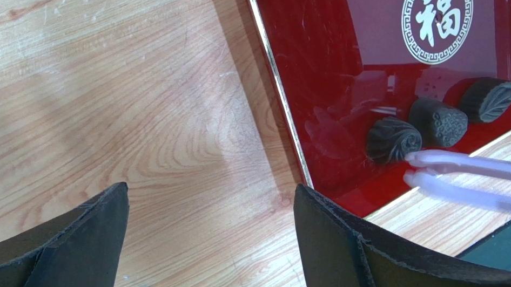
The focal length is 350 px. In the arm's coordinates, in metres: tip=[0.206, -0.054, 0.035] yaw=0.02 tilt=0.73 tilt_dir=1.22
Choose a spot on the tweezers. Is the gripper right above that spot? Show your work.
Tweezers: pixel (490, 165)
Spot straight below the gripper: (191, 175)
Offset right in the image ≈ 0.224 m
Offset up in the image ≈ -0.011 m (measured parallel to the ground, though from here the point appears above the landing spot)
Image right, in the arm's axes = (cos(yaw), sin(yaw)) = (cos(0.02), sin(0.02)) = (1.000, 0.020)
Image up, in the arm's axes = (-sin(yaw), cos(yaw)) = (-0.020, 1.000)
Move = offset right × image right + offset up × image up = 0.224 × (1.000, 0.020) + (-0.011) × (-0.020, 1.000) = (0.224, -0.007) m
Target = tip + move = (0.206, -0.054) + (0.224, -0.007) = (0.430, -0.061) m
Length of the move = √(0.224² + (-0.007)²) = 0.224 m
Lined up (within 0.02 m)? 0.224 ≥ 0.02, so no
